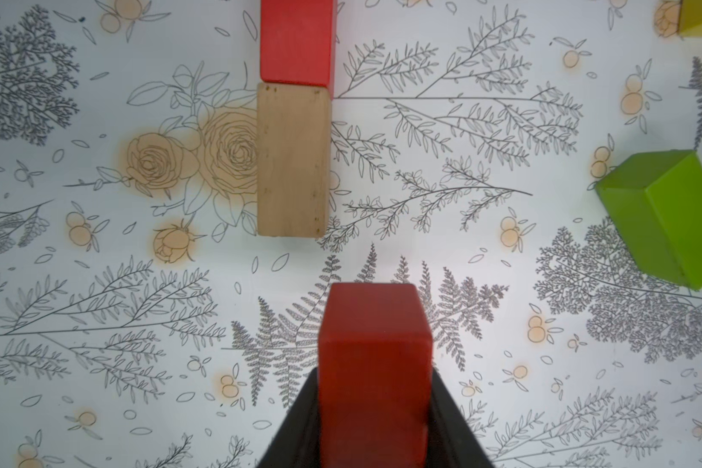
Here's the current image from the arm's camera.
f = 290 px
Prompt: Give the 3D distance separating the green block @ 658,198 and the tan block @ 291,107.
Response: 17.3 cm.

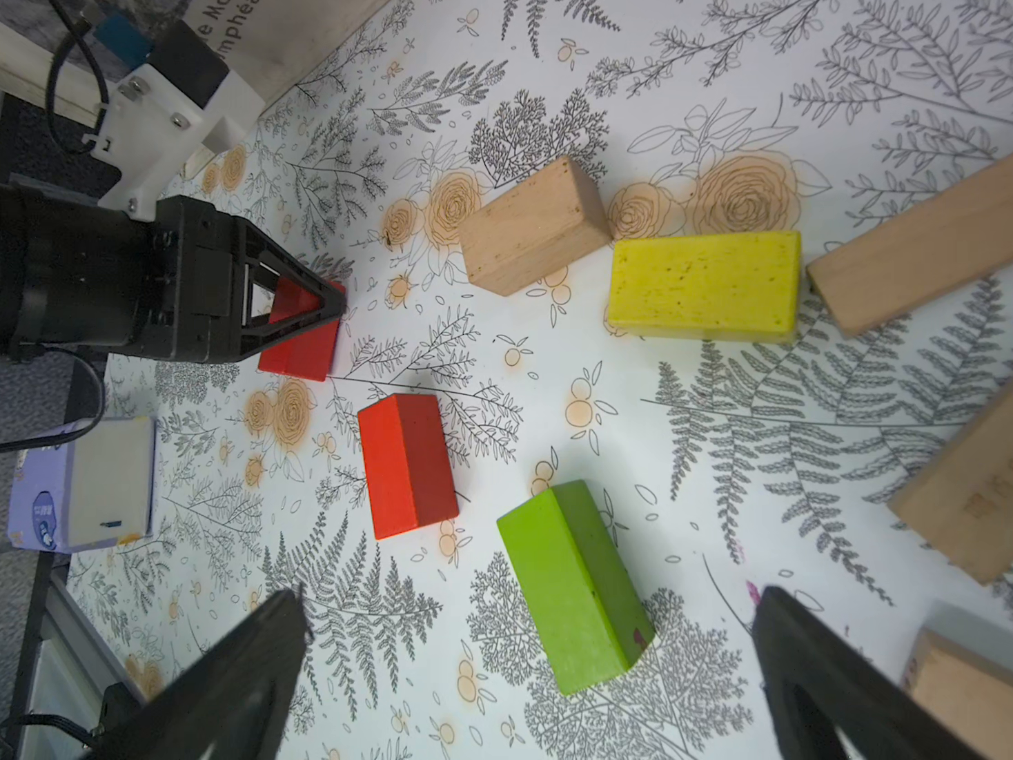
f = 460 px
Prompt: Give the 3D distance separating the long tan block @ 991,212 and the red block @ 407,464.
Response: 22.3 cm.

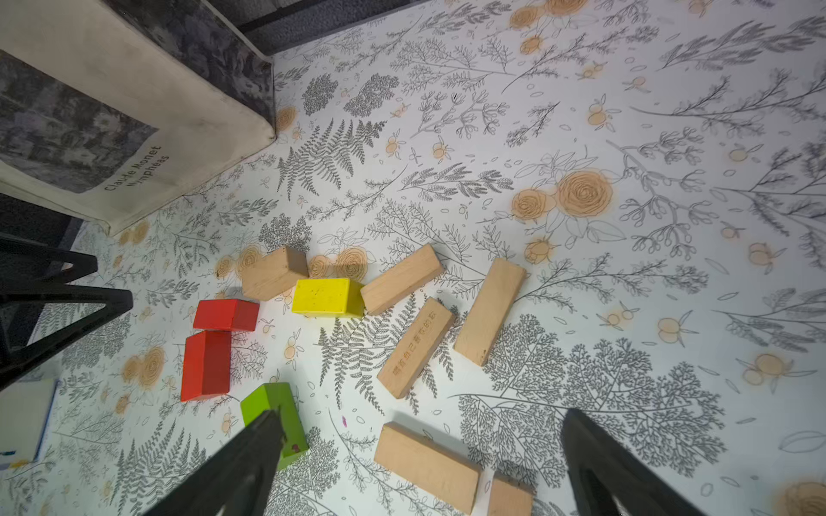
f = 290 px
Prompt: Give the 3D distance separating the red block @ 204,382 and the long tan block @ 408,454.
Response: 21.8 cm.

